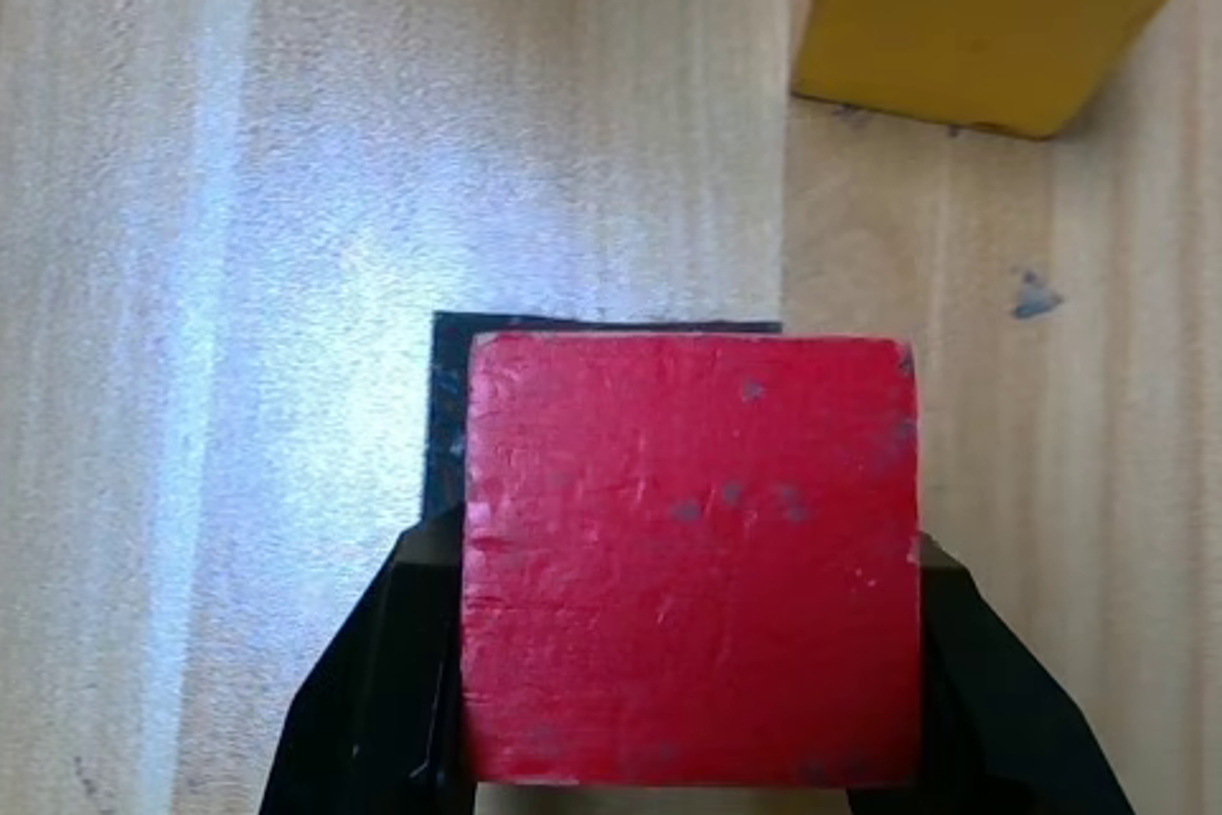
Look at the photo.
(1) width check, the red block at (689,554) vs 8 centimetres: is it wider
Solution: nope
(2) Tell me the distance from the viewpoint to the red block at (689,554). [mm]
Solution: Estimated at 89 millimetres.
